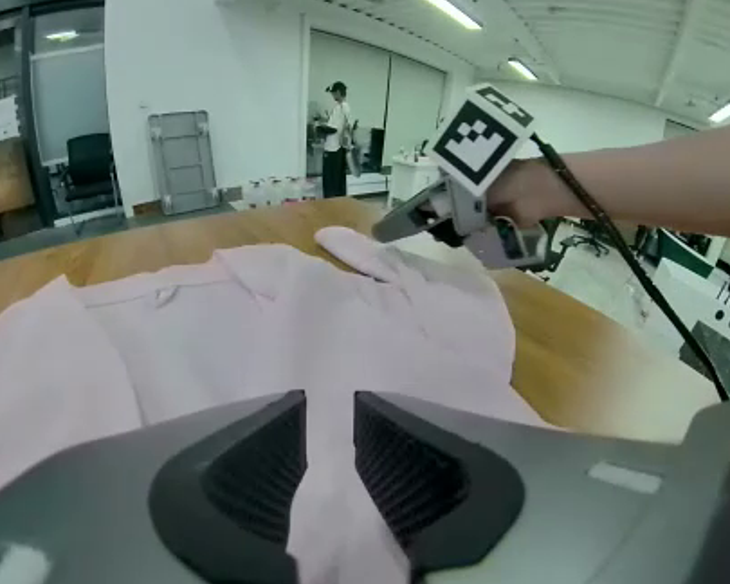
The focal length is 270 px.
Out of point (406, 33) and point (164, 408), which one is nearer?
point (164, 408)

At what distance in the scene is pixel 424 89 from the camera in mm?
4474

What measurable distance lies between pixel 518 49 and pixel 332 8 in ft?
9.70

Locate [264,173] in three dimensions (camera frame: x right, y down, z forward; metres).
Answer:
(-1.290, -1.531, 3.153)

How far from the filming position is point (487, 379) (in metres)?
0.21

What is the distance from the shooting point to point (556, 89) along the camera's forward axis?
3977mm

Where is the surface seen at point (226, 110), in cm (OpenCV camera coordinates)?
(-155.0, -207.3, 244.7)

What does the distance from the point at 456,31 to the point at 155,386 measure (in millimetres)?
5200

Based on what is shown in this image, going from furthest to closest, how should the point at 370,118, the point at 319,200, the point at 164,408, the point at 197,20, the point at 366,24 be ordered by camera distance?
the point at 370,118 > the point at 366,24 > the point at 197,20 > the point at 319,200 > the point at 164,408

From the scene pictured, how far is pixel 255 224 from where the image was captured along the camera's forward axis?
43.1 centimetres

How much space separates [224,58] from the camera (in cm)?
211.2

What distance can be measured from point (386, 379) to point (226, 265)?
230mm

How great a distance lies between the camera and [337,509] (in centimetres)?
12.6

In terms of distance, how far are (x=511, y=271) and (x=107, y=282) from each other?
0.55m

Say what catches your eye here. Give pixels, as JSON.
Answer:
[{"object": "fabric", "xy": [337, 565]}]

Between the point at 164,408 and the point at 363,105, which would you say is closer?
the point at 164,408

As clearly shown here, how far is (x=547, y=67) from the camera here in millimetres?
3307

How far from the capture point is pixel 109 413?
0.13m
